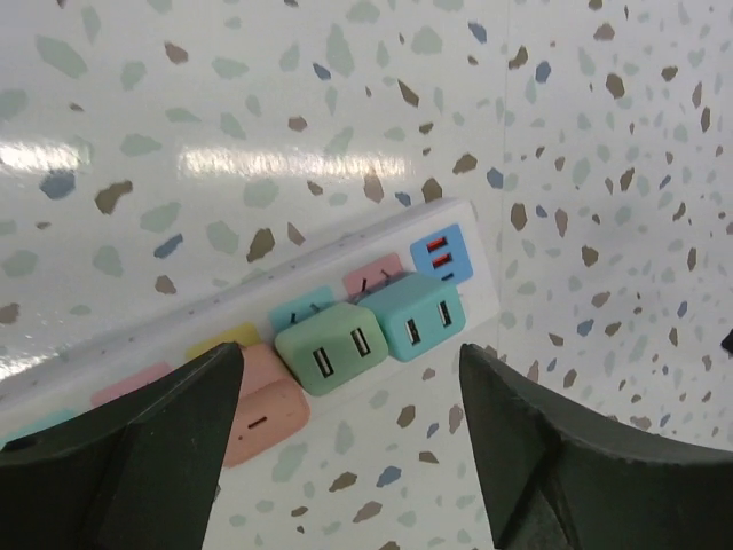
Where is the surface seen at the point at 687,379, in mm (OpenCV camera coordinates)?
(296, 95, 417)

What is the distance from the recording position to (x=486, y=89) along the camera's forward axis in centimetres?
28.6

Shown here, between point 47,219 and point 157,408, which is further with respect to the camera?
point 47,219

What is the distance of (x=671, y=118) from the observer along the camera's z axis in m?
0.36

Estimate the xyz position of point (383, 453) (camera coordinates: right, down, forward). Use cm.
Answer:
(0.6, 11.4, 29.1)

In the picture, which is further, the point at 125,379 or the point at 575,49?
the point at 575,49

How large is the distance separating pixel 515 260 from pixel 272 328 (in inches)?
7.17

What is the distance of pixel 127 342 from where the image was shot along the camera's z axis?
8.22 inches

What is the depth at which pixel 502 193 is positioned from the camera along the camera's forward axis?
0.990 ft

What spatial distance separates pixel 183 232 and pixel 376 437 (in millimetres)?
171

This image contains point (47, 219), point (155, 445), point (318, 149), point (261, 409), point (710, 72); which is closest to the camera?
point (155, 445)

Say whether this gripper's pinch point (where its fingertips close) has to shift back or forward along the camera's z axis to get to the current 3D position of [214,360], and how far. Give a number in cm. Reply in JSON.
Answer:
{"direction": "back", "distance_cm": 2.4}

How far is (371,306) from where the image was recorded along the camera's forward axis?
8.09 inches

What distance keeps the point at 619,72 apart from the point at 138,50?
0.32m

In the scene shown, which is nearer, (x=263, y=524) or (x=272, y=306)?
(x=272, y=306)

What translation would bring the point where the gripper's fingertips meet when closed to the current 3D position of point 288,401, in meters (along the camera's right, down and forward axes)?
(-0.027, 0.026, 0.035)

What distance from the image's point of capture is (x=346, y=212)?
0.849ft

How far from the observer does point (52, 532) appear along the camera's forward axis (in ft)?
0.20

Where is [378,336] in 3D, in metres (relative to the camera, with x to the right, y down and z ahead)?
(0.002, 0.025, 0.192)

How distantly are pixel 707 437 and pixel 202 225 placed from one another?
508mm

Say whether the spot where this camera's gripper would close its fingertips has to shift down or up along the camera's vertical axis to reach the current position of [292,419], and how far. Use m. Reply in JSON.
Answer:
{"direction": "down", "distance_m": 0.034}

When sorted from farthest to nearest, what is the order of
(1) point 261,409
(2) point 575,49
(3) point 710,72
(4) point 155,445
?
(3) point 710,72 > (2) point 575,49 > (1) point 261,409 > (4) point 155,445

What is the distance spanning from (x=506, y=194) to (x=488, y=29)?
0.343 feet

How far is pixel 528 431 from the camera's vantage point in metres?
0.09

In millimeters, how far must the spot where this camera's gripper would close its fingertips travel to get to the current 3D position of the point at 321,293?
82

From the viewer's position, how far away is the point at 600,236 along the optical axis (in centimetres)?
34.5

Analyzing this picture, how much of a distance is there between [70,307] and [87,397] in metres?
0.05
